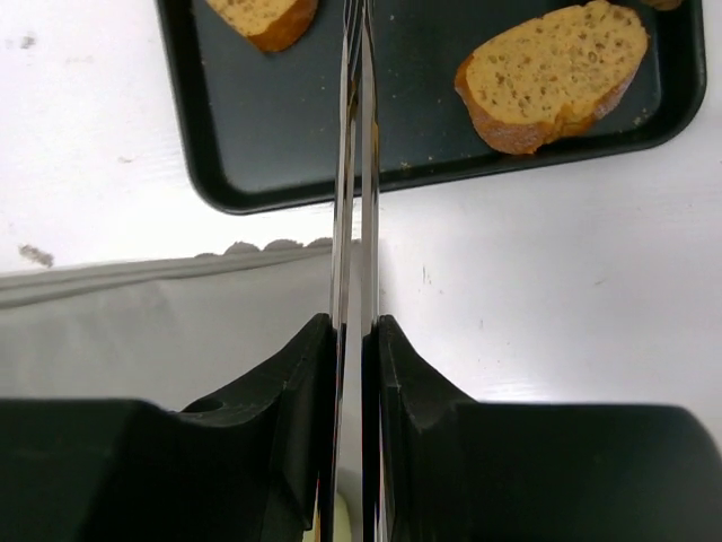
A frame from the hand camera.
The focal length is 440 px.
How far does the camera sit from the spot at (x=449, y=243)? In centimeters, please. It's 32.2 cm away.
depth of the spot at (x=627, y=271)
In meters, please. Its depth is about 0.310 m.
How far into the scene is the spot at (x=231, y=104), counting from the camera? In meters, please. Roughly 0.329 m from the viewpoint.
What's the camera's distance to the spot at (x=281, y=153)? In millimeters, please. Estimated at 329 mm.
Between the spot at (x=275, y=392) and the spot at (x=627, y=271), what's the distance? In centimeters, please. Looks like 30.3 cm.
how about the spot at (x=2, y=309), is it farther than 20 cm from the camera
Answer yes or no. yes
